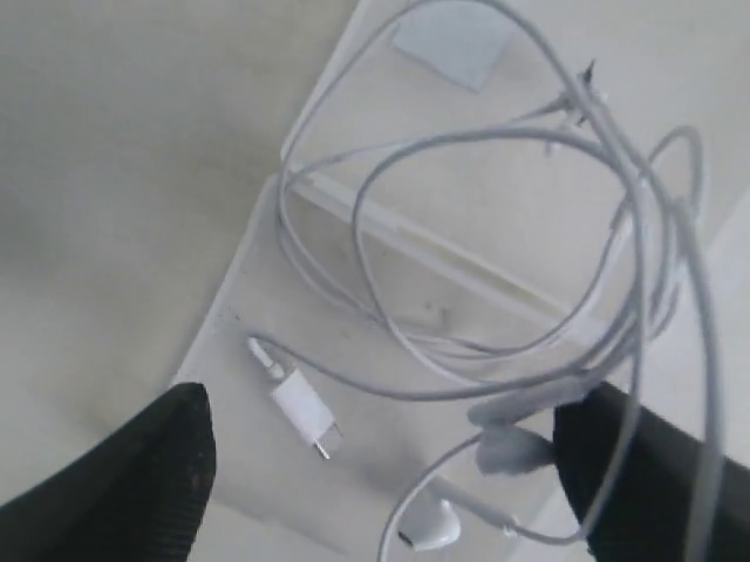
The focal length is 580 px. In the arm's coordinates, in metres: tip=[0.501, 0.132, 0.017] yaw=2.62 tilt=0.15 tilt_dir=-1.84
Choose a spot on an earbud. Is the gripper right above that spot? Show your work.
Earbud: pixel (429, 527)
Where the gripper would land: (381, 356)
Error right in the picture ~ 0.015 m
Error up in the picture ~ -0.049 m
Picture right, in the arm's axes = (cos(yaw), sin(yaw)) = (cos(2.62), sin(2.62)) = (-0.867, 0.498)
Picture up, in the arm's axes = (-sin(yaw), cos(yaw)) = (-0.498, -0.867)
Move = error right * picture right + error up * picture up = 0.015 * (-0.867, 0.498) + (-0.049) * (-0.498, -0.867) = (0.011, 0.050) m
Target = tip + move = (0.501, 0.132) + (0.011, 0.050) = (0.512, 0.182) m
Length of the move = sqrt(0.011**2 + 0.050**2) = 0.051 m
Lined up (within 0.02 m)? 0.051 >= 0.02, so no
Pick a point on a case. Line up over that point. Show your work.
Case: pixel (234, 467)
Where the gripper would land: (381, 356)
Error right in the picture ~ -0.041 m
Error up in the picture ~ -0.034 m
Picture right, in the arm's axes = (cos(yaw), sin(yaw)) = (cos(2.62), sin(2.62)) = (-0.867, 0.498)
Picture up, in the arm's axes = (-sin(yaw), cos(yaw)) = (-0.498, -0.867)
Move = error right * picture right + error up * picture up = -0.041 * (-0.867, 0.498) + (-0.034) * (-0.498, -0.867) = (0.052, 0.009) m
Target = tip + move = (0.501, 0.132) + (0.052, 0.009) = (0.553, 0.141) m
Length of the move = sqrt(0.052**2 + 0.009**2) = 0.053 m
Lined up already (within 0.02 m)? 0.053 >= 0.02, so no
